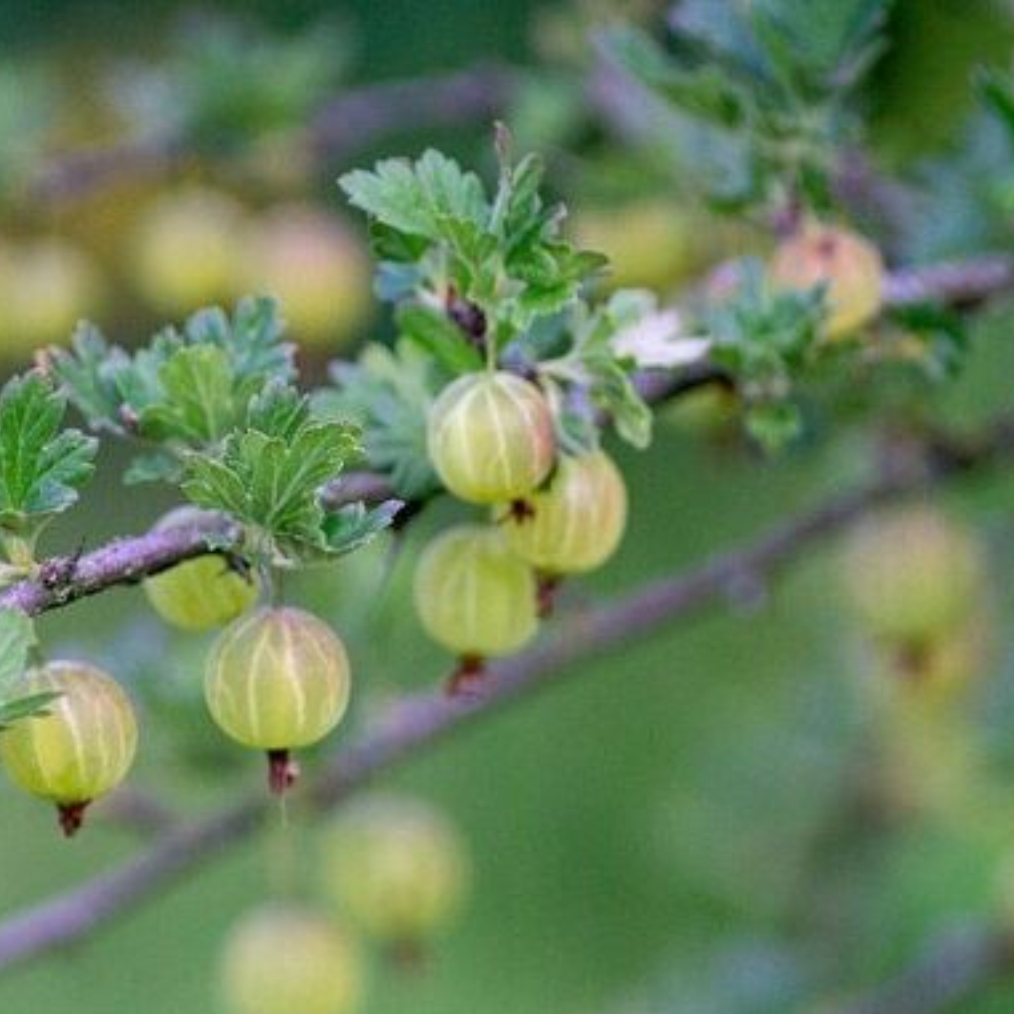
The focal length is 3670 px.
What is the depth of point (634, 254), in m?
0.56
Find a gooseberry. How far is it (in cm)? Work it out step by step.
Position in the image: (278, 682)
Edge pixels: (278, 608), (278, 789)
Apparent size = 789 - 608 = 181 px
Actual size ≈ 1.6 cm
Depth = focal length × actual size / apparent size = 3670 × 1.6 / 181 = 32.4 cm
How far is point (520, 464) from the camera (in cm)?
33.5
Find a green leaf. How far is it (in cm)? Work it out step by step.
Position in the image: (176, 381)
Edge pixels: (81, 408), (291, 347)
Apparent size = √((291 - 81)² + (408 - 347)²) = 219 px
Actual size ≈ 2.0 cm
Depth = focal length × actual size / apparent size = 3670 × 2.0 / 219 = 33.5 cm
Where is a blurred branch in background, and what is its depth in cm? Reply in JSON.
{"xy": [397, 743], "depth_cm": 47.1}
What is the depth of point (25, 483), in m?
0.32
